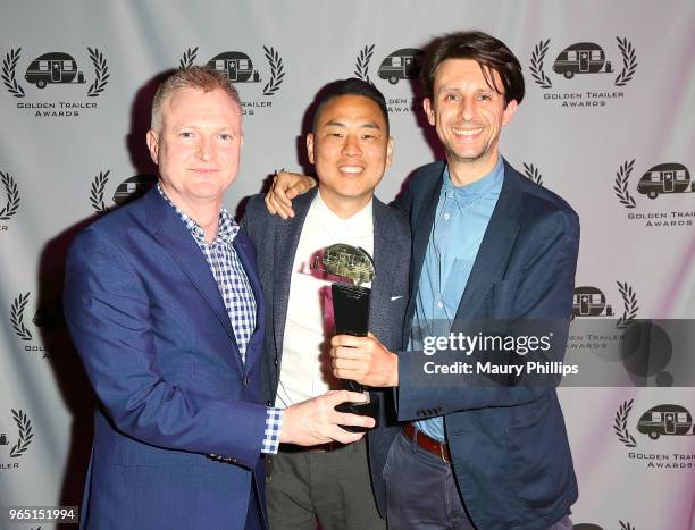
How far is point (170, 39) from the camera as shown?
3.33 meters

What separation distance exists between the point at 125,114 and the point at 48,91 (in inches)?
17.3

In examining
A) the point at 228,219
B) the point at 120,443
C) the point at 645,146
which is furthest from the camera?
the point at 645,146

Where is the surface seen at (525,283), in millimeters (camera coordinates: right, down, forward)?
(632, 65, 2229)

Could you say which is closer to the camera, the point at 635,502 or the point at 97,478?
the point at 97,478

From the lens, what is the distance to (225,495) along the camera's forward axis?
191cm

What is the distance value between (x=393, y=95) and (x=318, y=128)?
955mm

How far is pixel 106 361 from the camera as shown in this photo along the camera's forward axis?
175 cm

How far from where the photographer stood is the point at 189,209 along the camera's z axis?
2.06m

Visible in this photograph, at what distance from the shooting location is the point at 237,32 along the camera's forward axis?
3359mm

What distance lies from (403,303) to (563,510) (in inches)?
38.7

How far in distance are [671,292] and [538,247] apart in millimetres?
1651

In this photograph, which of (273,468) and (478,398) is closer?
(478,398)

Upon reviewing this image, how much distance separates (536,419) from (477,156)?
40.0 inches

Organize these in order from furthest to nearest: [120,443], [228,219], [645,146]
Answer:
[645,146] > [228,219] > [120,443]

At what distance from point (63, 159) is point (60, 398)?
1.35 metres

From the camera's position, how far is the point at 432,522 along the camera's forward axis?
96.3 inches

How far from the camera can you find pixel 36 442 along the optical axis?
141 inches

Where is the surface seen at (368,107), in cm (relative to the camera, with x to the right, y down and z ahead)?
(9, -64, 254)

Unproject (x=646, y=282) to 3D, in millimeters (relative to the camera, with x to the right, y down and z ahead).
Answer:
(1649, 94, 3455)

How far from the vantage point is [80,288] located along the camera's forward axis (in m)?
1.75

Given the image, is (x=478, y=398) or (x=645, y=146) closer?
(x=478, y=398)

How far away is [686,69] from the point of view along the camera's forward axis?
10.9ft
